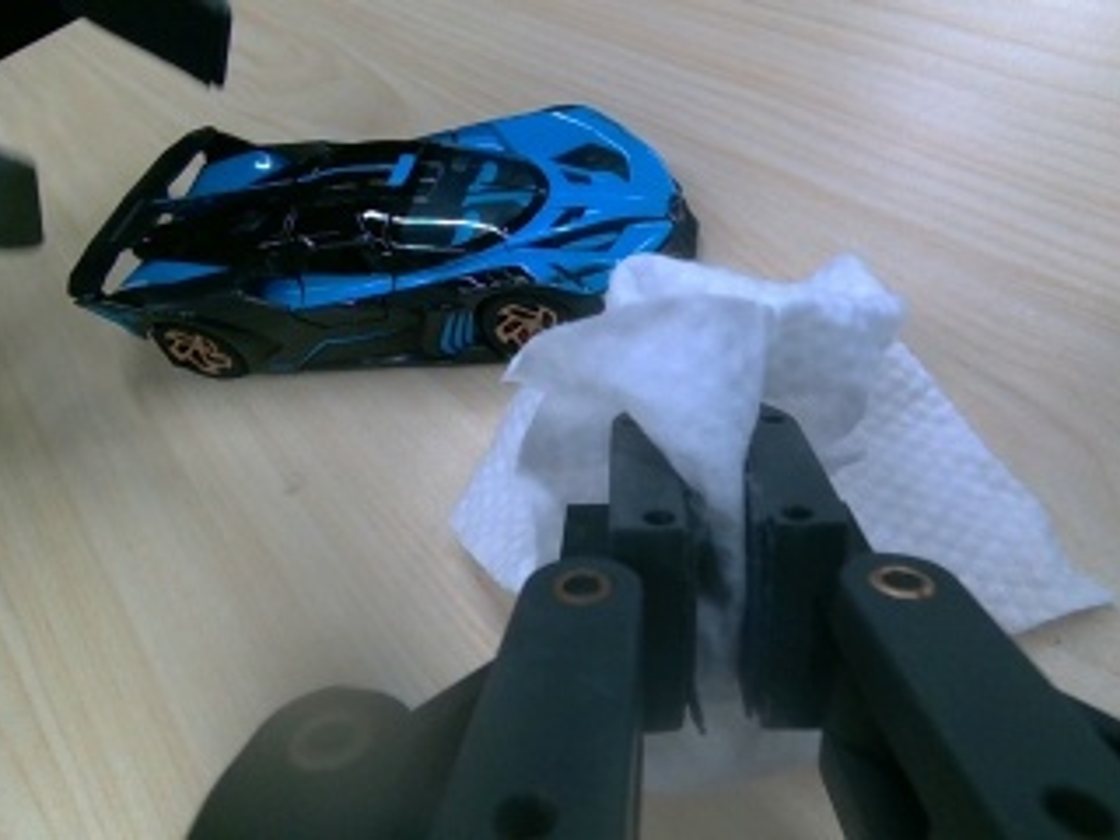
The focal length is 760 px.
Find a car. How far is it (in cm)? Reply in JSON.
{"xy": [379, 253], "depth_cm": 17.4}
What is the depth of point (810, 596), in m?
0.074
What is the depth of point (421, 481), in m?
0.163
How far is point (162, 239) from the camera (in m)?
0.194
